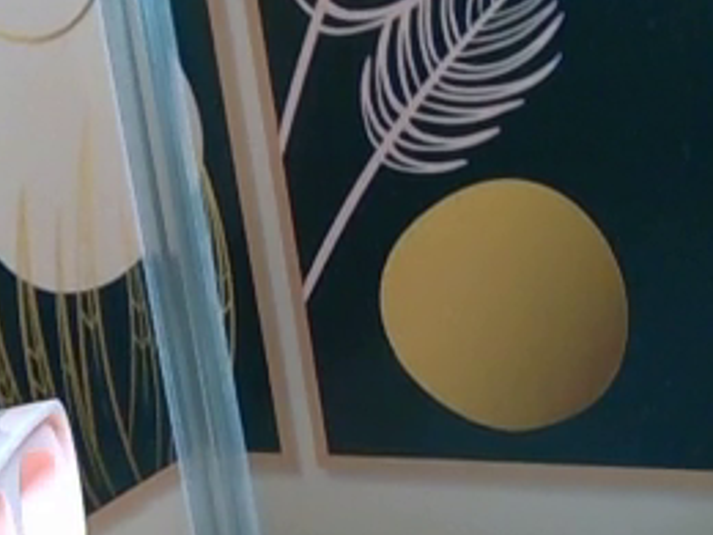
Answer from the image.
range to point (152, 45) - 83.2 centimetres.
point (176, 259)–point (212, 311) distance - 5.2 centimetres.
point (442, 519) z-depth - 83.4 centimetres.
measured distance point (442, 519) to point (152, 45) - 42.6 centimetres.
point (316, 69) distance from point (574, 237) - 21.8 centimetres.
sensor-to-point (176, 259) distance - 86.2 centimetres.
